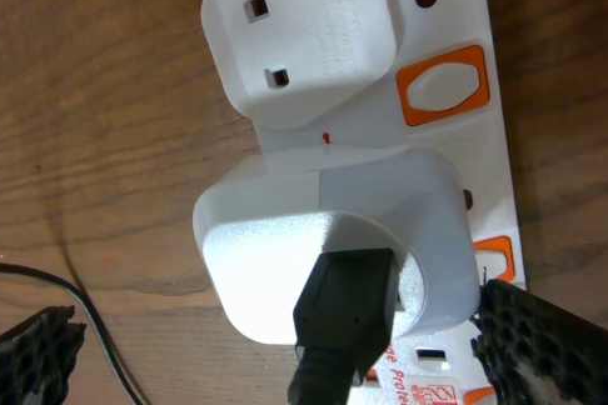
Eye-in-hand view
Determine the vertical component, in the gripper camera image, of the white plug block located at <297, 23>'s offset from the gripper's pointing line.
6.4cm up
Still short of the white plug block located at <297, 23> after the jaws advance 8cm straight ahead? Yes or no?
No
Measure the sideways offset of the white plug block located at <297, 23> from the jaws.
1.0cm to the right
